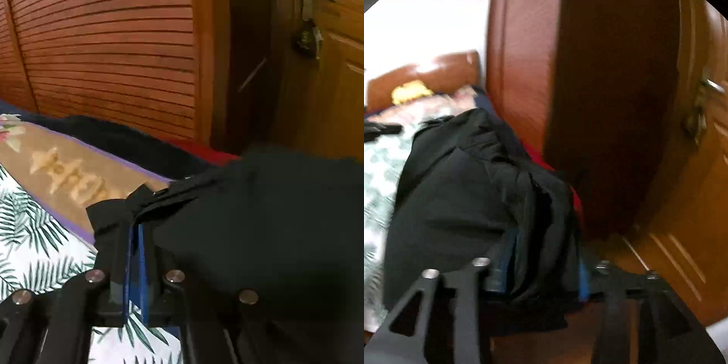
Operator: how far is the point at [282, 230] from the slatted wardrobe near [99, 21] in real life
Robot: around 49.3 cm
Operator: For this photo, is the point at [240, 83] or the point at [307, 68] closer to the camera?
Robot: the point at [240, 83]
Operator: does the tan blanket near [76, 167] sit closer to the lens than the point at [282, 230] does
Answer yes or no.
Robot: no
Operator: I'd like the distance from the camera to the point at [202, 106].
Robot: around 41.7 cm
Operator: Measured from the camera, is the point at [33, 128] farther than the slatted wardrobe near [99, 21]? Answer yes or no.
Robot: yes
